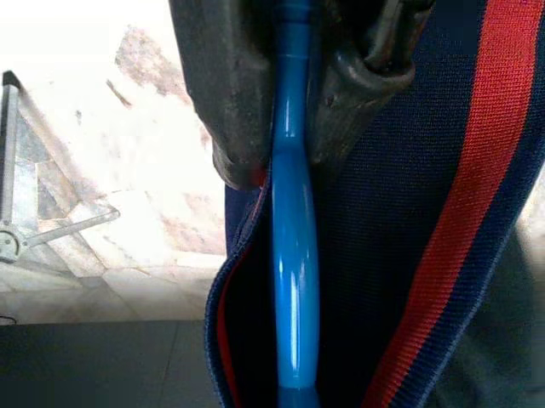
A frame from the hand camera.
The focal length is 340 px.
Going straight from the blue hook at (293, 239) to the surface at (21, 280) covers 157.5cm.
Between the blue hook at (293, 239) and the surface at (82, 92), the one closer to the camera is the blue hook at (293, 239).
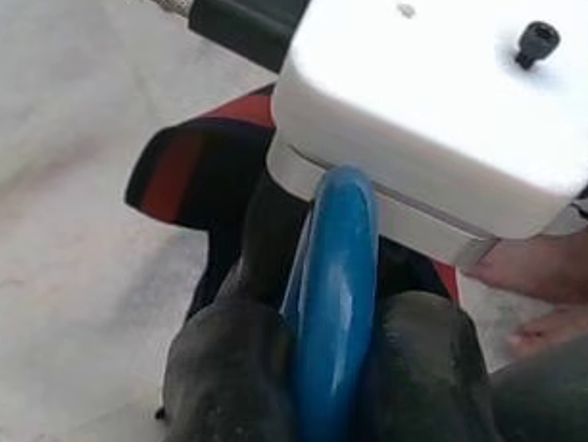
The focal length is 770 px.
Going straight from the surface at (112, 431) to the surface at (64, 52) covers 52.0cm.
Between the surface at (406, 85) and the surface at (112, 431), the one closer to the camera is the surface at (406, 85).
